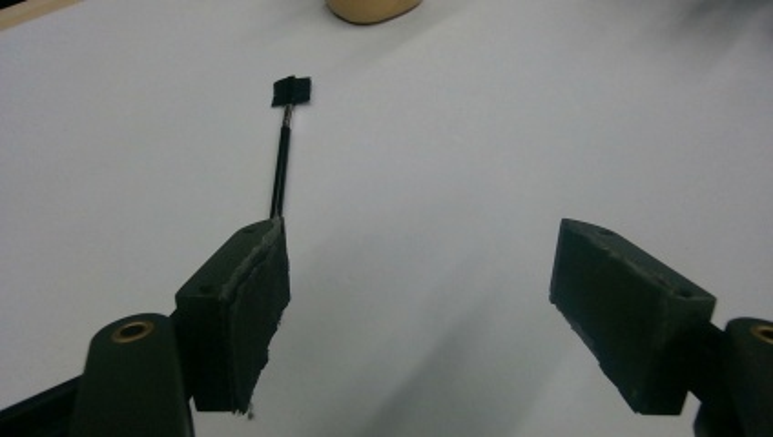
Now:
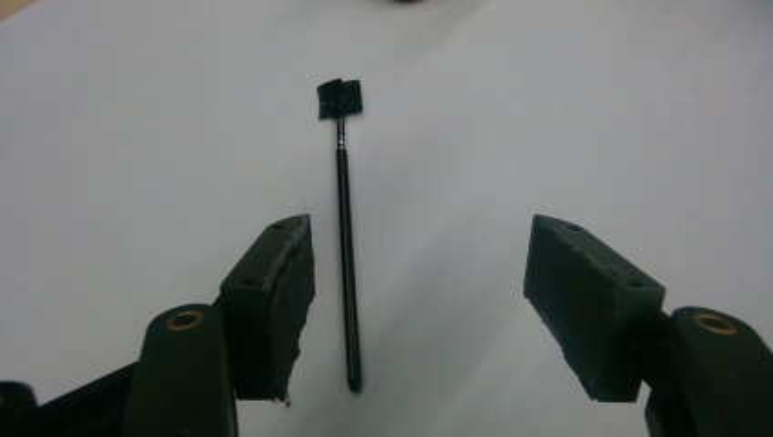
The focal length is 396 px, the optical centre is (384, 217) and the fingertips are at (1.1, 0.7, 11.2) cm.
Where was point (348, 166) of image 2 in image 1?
[290, 142]
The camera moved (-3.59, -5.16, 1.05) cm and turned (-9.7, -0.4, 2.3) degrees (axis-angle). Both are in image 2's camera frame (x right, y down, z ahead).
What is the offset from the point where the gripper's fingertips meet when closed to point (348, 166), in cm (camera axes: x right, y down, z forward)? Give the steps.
Same point in image 1: (290, 142)
Lens distortion: small
Without the rotation = (290, 142) rotated by (9.7, 0.4, -2.3) degrees = (284, 74)
Shift in y = 74 - 166 = -92 px
Pixels from centre = 74 - 217 = -143 px
Depth = (focal length * move down - pixels from centre * move ahead) / shift = (396 * (-5.16) - (-143) * 1.05) / (-92) = (-2043.36 - (-150.15)) / (-92) = -1893.21 / (-92) = 20.6 cm
Right of the camera = (x - centre x) * depth / focal length = (348 - 384) * 20.6 / 396 = -1.9 cm
Down from the camera = (y - centre y) * depth / focal length = (166 - 217) * 20.6 / 396 = -2.7 cm
Offset = (right, down, depth) - fingertips = (-1.9, -2.7, 20.6) - (1.1, 0.7, 11.2) = (-3.0, -3.4, 9.4) cm
Between the fingers? no
